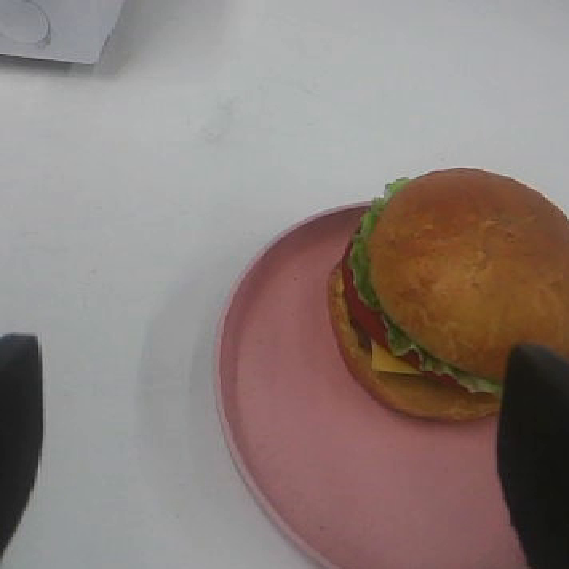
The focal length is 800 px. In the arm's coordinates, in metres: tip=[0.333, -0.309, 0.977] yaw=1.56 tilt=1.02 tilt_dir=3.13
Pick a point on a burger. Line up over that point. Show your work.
Burger: pixel (461, 290)
Where the gripper would land: below the image
Gap right in the image ≈ 0.078 m
Gap up in the image ≈ 0.117 m
Image right, in the arm's axes = (cos(yaw), sin(yaw)) = (cos(1.56), sin(1.56)) = (0.011, 1.000)
Image up, in the arm's axes = (-sin(yaw), cos(yaw)) = (-1.000, 0.011)
Move = gap right · image right + gap up · image up = 0.078 · (0.011, 1.000) + 0.117 · (-1.000, 0.011) = (-0.116, 0.079) m
New position = tip + move = (0.333, -0.309) + (-0.116, 0.079) = (0.217, -0.230) m
Distance to move = √((-0.116)² + 0.079²) = 0.140 m
Already lined up (within 0.02 m)? 0.140 ≥ 0.02, so no
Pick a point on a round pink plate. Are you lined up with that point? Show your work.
Round pink plate: pixel (298, 459)
Where the gripper would land: below the image
Gap right in the image ≈ 0.012 m
Gap up in the image ≈ 0.073 m
Image right, in the arm's axes = (cos(yaw), sin(yaw)) = (cos(1.56), sin(1.56)) = (0.011, 1.000)
Image up, in the arm's axes = (-sin(yaw), cos(yaw)) = (-1.000, 0.011)
Move = gap right · image right + gap up · image up = 0.012 · (0.011, 1.000) + 0.073 · (-1.000, 0.011) = (-0.073, 0.013) m
New position = tip + move = (0.333, -0.309) + (-0.073, 0.013) = (0.260, -0.296) m
Distance to move = √((-0.073)² + 0.013²) = 0.074 m
Lined up (within 0.02 m)? 0.074 ≥ 0.02, so no
